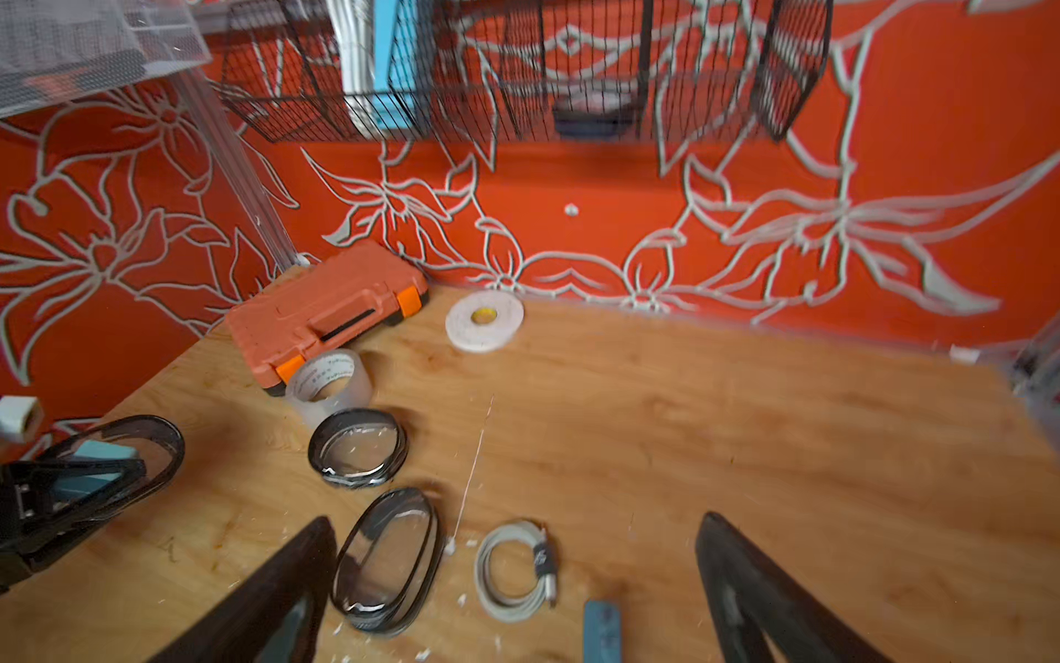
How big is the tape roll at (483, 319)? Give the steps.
Physical size ≈ 12.2 cm
Edges: (445, 321), (521, 321)
Apparent size = 521 − 445 = 76 px
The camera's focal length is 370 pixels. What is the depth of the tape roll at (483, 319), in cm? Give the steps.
Distance from the camera = focal length × physical size ÷ apparent size = 370 × 12.2 ÷ 76 = 59.4 cm
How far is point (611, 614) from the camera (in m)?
0.271
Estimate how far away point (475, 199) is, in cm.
59.7
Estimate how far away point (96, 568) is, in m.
0.376
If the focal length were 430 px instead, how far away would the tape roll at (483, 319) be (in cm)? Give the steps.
Distance from the camera = focal length × physical size ÷ apparent size = 430 × 12.2 ÷ 76 = 69.0 cm
